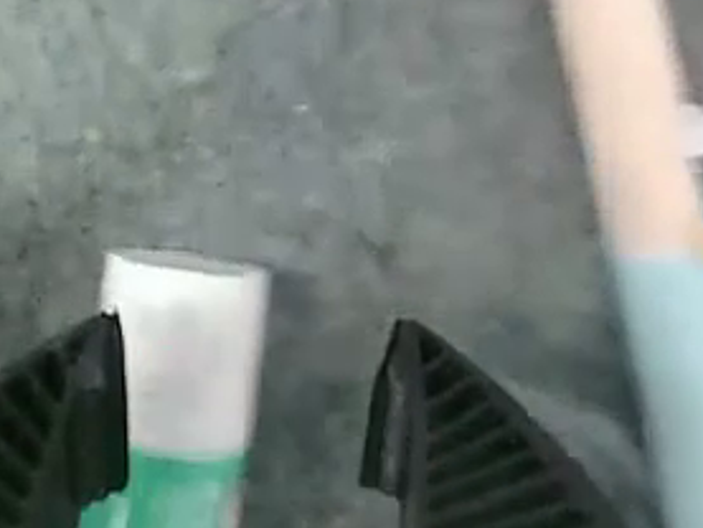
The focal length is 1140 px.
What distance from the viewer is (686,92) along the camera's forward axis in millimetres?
152

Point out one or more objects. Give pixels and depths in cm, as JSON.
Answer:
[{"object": "pen", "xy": [607, 44], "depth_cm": 14.4}, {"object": "glue stick", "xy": [166, 491], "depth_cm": 13.4}]

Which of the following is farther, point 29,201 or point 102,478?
point 29,201

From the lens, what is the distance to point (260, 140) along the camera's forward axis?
0.148 m

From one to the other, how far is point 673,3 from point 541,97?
21 millimetres

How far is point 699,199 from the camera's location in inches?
5.70

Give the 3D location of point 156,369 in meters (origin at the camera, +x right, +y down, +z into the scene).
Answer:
(-0.023, 0.012, 0.133)

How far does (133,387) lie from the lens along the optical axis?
13.4cm

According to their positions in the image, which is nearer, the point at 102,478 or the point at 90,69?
the point at 102,478

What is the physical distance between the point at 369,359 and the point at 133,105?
45 millimetres

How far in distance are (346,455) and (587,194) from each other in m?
0.046

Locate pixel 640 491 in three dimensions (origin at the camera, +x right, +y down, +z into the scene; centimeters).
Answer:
(3.7, 2.9, 15.6)

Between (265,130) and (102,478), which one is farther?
(265,130)

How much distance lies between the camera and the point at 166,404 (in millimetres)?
134

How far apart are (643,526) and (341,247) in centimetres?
5.3

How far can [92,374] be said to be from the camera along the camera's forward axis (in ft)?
0.381

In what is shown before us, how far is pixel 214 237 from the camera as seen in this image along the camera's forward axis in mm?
149

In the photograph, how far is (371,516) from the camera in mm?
154
